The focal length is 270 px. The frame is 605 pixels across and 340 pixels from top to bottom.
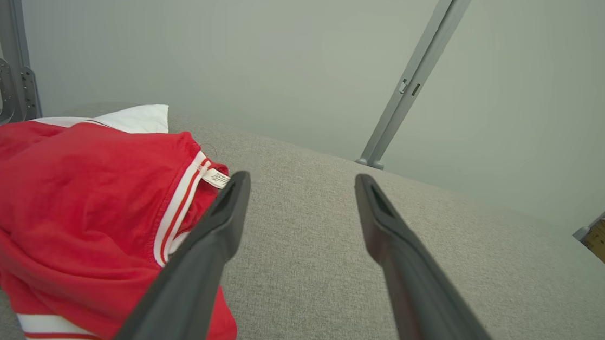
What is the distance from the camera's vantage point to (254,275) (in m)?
0.22

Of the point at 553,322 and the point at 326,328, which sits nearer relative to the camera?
the point at 326,328

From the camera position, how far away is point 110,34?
52.7 cm

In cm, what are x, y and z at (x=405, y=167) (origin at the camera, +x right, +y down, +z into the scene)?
(30.7, -0.7, 79.1)

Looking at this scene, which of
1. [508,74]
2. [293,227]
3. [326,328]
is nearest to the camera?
[326,328]

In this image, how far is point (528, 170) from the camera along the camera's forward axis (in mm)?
789

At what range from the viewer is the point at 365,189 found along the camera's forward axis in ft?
0.33

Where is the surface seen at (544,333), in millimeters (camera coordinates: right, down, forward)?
(255, 173, 269)

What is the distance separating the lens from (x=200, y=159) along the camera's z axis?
0.23 meters

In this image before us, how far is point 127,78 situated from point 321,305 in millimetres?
642

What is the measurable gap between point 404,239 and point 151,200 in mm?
173

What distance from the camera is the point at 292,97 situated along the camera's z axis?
25.80 inches

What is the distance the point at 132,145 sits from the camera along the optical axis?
20.2cm

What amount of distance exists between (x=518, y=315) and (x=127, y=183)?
395 millimetres

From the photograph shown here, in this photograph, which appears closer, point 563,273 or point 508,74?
point 563,273

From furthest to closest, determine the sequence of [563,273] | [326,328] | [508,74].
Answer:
1. [508,74]
2. [563,273]
3. [326,328]

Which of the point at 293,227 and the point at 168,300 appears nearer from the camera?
the point at 168,300

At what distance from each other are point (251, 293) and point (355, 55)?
0.57m

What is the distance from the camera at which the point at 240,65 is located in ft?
1.93

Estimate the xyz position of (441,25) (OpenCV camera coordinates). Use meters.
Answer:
(0.304, -0.317, 0.572)

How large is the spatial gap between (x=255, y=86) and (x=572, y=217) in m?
1.13

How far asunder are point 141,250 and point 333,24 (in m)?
0.57

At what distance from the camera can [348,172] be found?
0.42m
